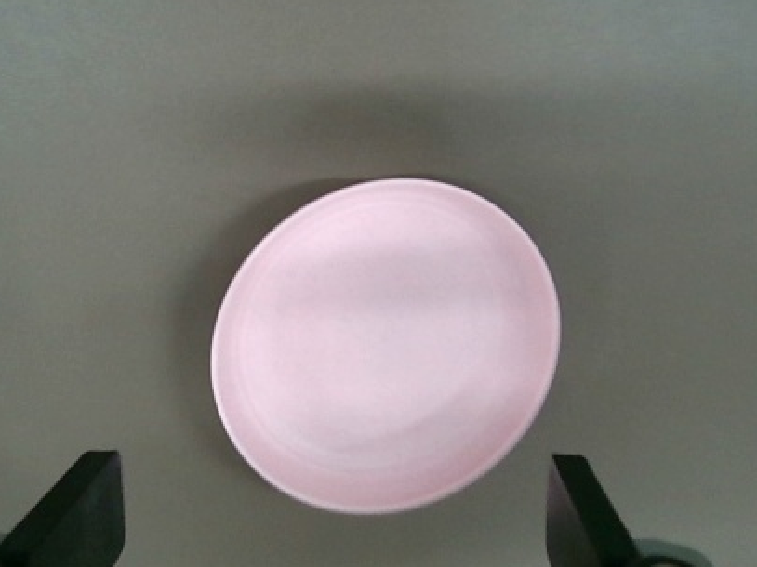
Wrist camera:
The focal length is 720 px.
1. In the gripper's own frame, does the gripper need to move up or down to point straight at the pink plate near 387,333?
down
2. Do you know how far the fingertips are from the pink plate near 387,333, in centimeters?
around 26.0 cm
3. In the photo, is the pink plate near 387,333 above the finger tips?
yes
